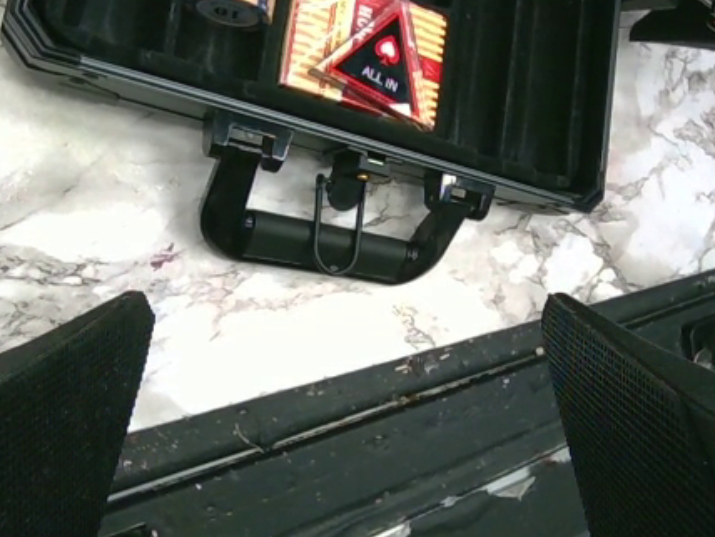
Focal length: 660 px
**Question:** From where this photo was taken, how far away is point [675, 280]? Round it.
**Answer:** Somewhere near 51 cm.

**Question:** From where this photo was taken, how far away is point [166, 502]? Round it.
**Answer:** Somewhere near 31 cm.

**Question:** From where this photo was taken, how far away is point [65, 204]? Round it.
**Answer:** Somewhere near 29 cm.

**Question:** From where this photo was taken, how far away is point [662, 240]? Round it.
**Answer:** Somewhere near 50 cm.

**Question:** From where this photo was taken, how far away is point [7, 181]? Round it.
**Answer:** Somewhere near 28 cm.

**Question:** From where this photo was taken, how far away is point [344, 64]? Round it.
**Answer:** Somewhere near 32 cm.

